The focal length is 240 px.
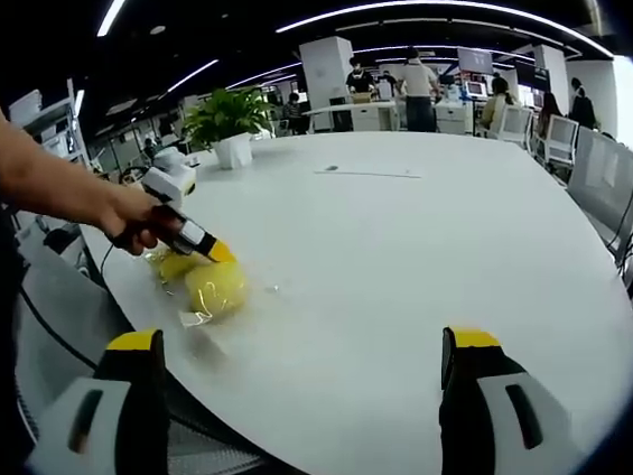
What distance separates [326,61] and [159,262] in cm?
587.5

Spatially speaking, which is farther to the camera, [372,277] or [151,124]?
[151,124]

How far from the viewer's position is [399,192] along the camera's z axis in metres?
0.462

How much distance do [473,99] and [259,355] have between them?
3504 mm

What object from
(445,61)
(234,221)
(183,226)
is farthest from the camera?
(445,61)

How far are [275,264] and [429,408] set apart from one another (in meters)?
0.268

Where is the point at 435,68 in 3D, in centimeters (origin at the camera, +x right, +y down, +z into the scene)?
(371.1, -503.7, 511.6)

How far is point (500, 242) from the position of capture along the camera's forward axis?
27.8cm

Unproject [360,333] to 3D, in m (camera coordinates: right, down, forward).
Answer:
(0.045, 0.096, 0.221)

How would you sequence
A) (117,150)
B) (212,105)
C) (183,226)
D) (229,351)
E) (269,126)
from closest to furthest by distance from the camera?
(229,351), (183,226), (212,105), (269,126), (117,150)

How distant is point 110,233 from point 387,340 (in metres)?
0.348

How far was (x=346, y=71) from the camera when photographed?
4.521 metres

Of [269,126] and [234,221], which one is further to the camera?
[269,126]

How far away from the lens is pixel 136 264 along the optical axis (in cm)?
39.2

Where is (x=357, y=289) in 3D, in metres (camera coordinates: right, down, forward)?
(0.049, 0.061, 0.271)

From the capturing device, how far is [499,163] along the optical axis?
1.754 ft

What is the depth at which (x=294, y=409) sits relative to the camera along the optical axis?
0.533 ft

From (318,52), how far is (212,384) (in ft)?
20.189

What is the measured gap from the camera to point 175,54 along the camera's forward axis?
2.868 m

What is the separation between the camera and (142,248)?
27.5 cm

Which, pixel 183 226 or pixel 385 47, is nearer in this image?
pixel 183 226

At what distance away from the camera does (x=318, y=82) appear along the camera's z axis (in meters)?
4.788

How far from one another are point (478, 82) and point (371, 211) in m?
3.380
